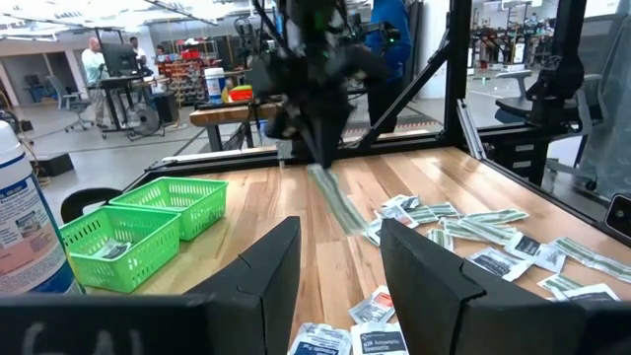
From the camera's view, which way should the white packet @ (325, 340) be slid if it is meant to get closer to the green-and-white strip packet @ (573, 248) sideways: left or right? right
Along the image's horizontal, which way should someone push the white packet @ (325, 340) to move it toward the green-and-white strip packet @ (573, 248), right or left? right
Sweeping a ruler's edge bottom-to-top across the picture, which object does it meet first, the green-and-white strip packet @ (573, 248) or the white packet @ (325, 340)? the white packet
